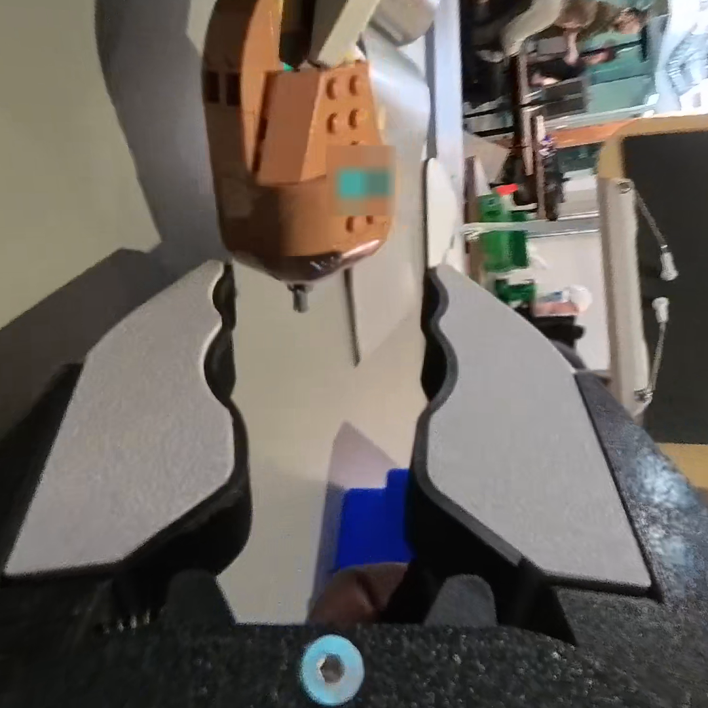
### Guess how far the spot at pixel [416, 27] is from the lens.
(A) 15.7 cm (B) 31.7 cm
B

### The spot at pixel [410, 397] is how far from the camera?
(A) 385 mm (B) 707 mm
A

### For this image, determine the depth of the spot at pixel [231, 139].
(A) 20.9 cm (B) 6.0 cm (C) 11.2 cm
C

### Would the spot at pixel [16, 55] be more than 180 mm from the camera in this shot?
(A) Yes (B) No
B

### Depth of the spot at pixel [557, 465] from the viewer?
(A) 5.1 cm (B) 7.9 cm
B

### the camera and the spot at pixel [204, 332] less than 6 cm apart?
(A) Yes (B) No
B

